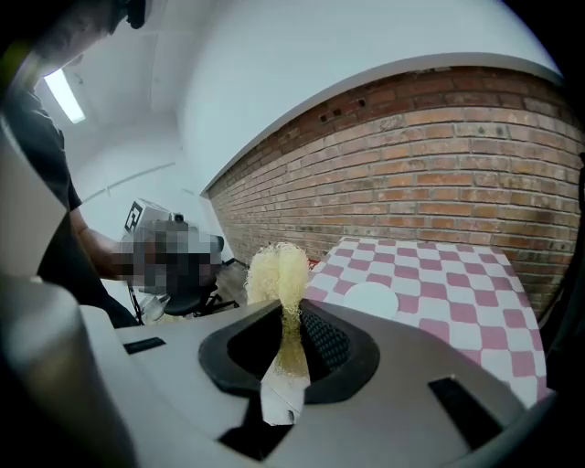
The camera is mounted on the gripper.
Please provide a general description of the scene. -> The photograph is a wide-angle indoor view showing a pale yellow mesh item at a dark gripper opening in the foreground. A pink-and-white checkered surface with a round white object stands before a brick wall on the right. On the left, a person in dark clothing is partly visible beneath a bright ceiling light, with a pixelated area nearby.
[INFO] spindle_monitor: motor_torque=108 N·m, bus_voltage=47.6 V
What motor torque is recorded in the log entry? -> The recorded motor torque is 108 N·m.
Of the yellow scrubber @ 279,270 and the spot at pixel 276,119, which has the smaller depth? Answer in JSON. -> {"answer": "yellow scrubber @ 279,270"}
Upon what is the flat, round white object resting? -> A checkered tablecloth
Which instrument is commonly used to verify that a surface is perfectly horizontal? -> A spirit level
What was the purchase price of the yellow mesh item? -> The price of the yellow mesh item cannot be determined from the photograph.
